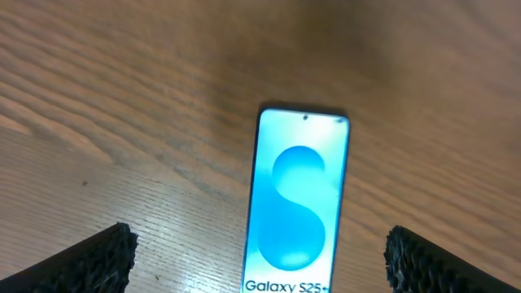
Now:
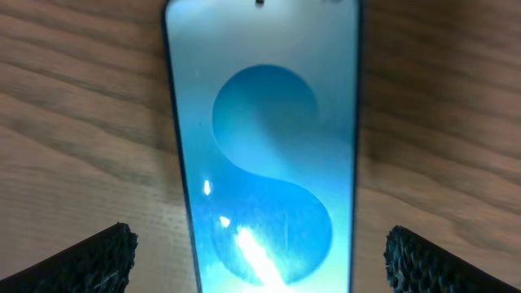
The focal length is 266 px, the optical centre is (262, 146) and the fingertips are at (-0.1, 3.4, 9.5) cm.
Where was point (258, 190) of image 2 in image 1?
[289, 210]
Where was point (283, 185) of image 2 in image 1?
[302, 208]
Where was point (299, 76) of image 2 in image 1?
[318, 153]
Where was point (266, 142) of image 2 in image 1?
[298, 184]
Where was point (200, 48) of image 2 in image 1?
[274, 133]
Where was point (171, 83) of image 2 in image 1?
[255, 148]
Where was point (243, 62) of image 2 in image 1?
[294, 143]
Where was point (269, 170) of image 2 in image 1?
[297, 199]
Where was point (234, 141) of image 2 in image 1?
[282, 181]
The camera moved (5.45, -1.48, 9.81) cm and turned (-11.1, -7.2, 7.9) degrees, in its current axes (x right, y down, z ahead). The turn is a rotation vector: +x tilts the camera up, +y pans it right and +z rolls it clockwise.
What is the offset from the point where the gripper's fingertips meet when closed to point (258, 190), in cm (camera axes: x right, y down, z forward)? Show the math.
Match in image 1: (289, 210)
Lens distortion: small
Corrected for the turn = (289, 210) rotated by (11.1, 7.2, -7.9) degrees = (327, 152)
Shift in x = 327 - 258 = 69 px
Pixels from centre = 327 - 262 = 65 px
Depth = (focal length · move right - pixels from centre · move ahead) / shift = (266 · 5.45 - 65 · 9.81) / 69 = (1449.7 - 637.65) / 69 = 812.05 / 69 = 11.8 cm
Right of the camera = (x - centre x) · depth / focal length = (258 - 262) · 11.8 / 266 = -0.2 cm
Down from the camera = (y - centre y) · depth / focal length = (190 - 146) · 11.8 / 266 = 2.0 cm
Offset = (right, down, depth) - fingertips = (-0.2, 2.0, 11.8) - (-0.1, 3.4, 9.5) = (-0.1, -1.4, 2.3) cm
Between the fingers? no
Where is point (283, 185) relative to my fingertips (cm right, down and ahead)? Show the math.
Match in image 1: (302, 208)
Lens distortion: small
Corrected for the turn = (302, 208) rotated by (11.1, 7.2, -7.9) degrees = (340, 148)
Shift in x = 340 - 283 = 57 px
Pixels from centre = 340 - 262 = 78 px
Depth = (focal length · move right - pixels from centre · move ahead) / shift = (266 · 5.45 - 78 · 9.81) / 57 = (1449.7 - 765.18) / 57 = 684.52 / 57 = 12.0 cm
Right of the camera = (x - centre x) · depth / focal length = (283 - 262) · 12.0 / 266 = 0.9 cm
Down from the camera = (y - centre y) · depth / focal length = (185 - 146) · 12.0 / 266 = 1.8 cm
Offset = (right, down, depth) - fingertips = (0.9, 1.8, 12.0) - (-0.1, 3.4, 9.5) = (1.0, -1.6, 2.5) cm
Between the fingers? no
